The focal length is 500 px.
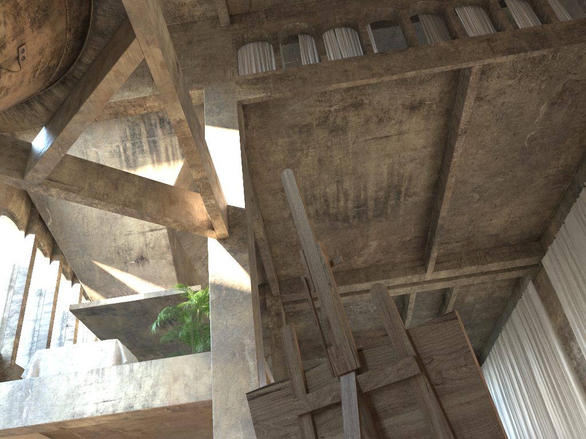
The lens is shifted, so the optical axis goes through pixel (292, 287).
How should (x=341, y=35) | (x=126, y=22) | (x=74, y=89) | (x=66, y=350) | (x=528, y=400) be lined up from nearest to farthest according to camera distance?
(x=126, y=22) < (x=74, y=89) < (x=66, y=350) < (x=341, y=35) < (x=528, y=400)

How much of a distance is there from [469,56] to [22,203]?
909 cm

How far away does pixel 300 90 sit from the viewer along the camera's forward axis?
920 centimetres

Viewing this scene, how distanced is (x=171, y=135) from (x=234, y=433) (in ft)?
20.9

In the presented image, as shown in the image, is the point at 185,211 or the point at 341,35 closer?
the point at 185,211

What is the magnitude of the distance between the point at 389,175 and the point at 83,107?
8276mm

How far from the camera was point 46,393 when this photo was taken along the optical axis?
7100 mm

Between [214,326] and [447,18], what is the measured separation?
7.78 meters

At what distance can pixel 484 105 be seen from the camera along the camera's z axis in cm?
1070

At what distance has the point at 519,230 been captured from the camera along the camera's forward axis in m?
14.9

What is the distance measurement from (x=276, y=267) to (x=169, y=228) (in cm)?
522

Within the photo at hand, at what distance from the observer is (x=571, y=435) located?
14.9 metres

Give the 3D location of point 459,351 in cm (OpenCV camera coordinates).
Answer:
(40, 15, 121)

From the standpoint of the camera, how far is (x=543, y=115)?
36.5ft

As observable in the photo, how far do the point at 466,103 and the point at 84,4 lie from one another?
7.40 m

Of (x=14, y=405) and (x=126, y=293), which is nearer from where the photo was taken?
(x=14, y=405)

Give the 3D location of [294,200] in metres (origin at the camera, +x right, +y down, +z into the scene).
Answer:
(0.00, -0.27, 1.53)

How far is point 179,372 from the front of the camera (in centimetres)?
704

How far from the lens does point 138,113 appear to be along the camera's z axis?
9924mm

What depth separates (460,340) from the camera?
1208 mm

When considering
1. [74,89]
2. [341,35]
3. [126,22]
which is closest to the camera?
[126,22]

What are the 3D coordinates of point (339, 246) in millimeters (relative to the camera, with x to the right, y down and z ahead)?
(1332, -1197, 14538)
